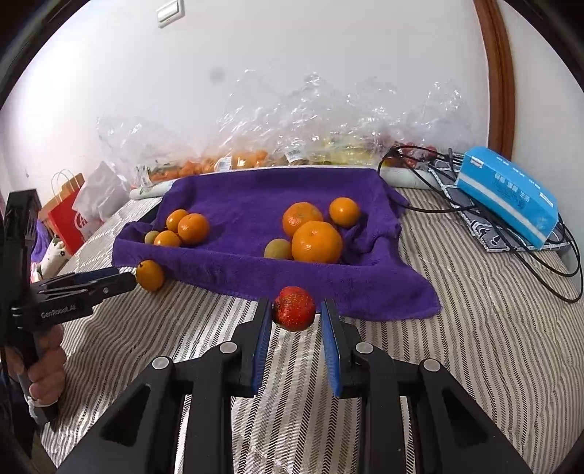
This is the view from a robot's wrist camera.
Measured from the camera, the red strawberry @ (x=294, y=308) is 109 mm away.
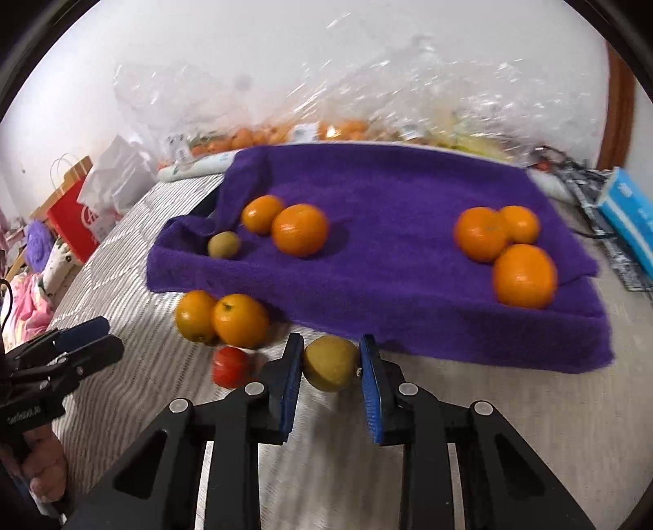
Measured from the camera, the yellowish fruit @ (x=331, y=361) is 102 mm away.
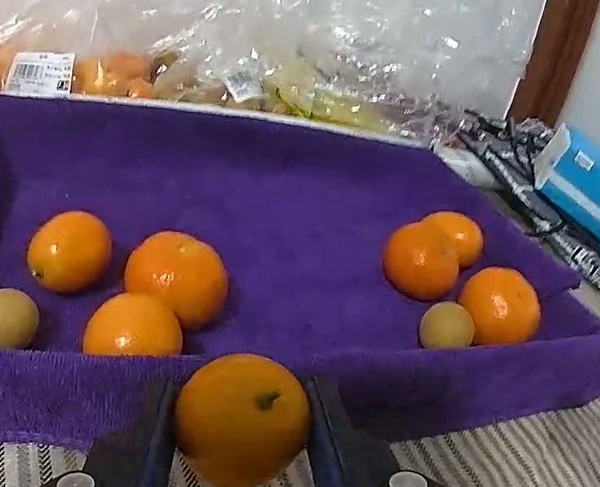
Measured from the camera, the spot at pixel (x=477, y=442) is 199 mm away.
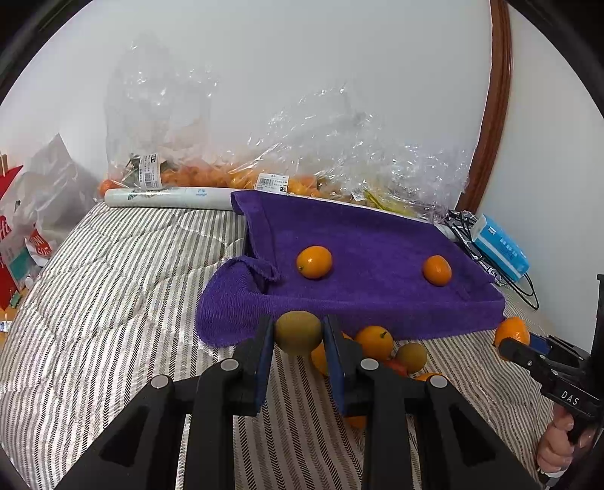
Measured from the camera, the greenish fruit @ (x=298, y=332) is 110 mm away.
